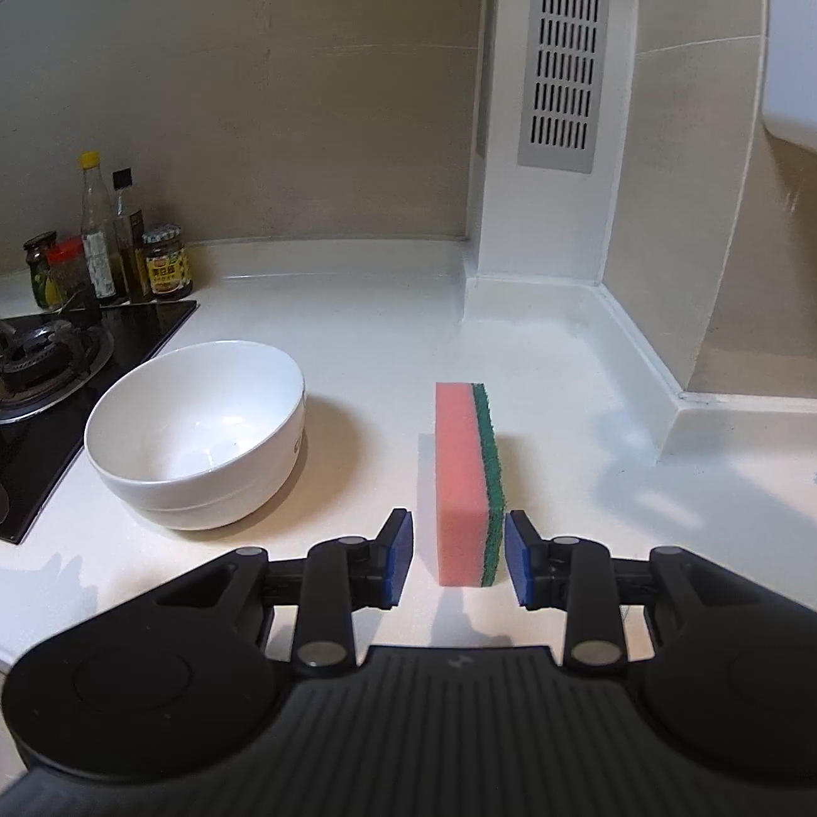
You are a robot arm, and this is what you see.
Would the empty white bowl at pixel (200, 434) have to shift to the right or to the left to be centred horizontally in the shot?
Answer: Right.
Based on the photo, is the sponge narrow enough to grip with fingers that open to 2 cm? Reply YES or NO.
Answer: NO.
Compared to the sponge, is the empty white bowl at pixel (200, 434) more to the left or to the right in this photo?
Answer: Left.
